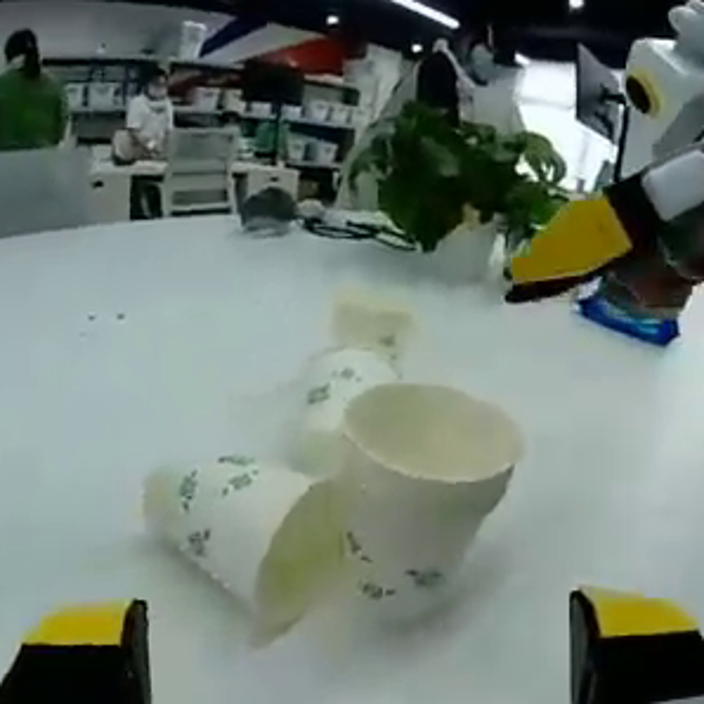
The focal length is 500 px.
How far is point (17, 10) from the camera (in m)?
3.07
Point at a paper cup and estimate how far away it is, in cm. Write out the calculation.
Position in the image: (428, 452)
Endpoints: (361, 593), (453, 391)
Size in pixels = sqrt((453 - 361)**2 + (593 - 391)**2) = 222 px
Real size ~ 10.2 cm
Distance = focal length * real size / size in pixels = 500 * 10.2 / 222 = 23.0 cm
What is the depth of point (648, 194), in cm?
16.4
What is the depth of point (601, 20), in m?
3.70
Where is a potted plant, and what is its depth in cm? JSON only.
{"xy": [461, 183], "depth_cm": 74.3}
